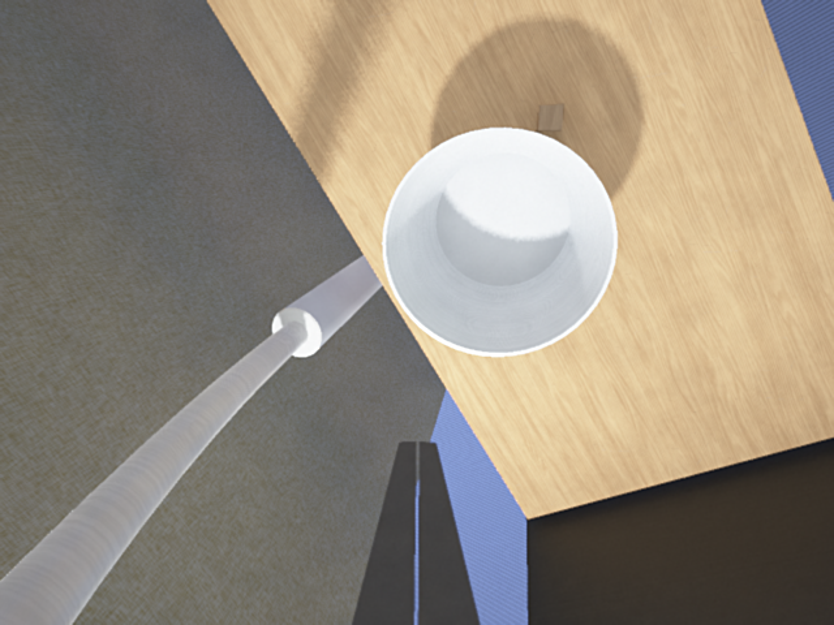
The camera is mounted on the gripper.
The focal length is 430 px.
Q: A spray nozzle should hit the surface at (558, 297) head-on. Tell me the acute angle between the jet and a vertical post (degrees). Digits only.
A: 84
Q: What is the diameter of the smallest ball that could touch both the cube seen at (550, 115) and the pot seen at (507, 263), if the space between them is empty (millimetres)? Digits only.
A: 25
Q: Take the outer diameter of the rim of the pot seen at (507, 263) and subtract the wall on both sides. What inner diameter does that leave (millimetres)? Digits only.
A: 225
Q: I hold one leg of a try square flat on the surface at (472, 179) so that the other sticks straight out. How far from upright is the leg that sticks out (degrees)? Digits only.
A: 0
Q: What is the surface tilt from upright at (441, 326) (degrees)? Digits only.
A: 4
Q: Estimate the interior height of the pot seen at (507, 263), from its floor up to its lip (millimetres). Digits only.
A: 188
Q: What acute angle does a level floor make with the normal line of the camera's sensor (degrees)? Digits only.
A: 66
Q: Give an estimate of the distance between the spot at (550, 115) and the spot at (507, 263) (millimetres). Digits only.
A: 199
